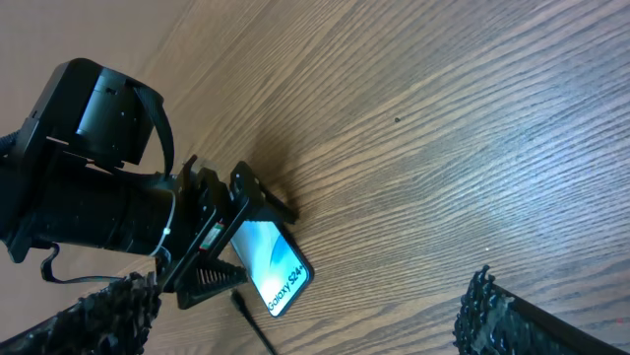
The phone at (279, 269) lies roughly 25.6 cm from the fingertips.
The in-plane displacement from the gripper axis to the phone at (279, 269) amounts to 3.7 cm to the left and 16.1 cm down.
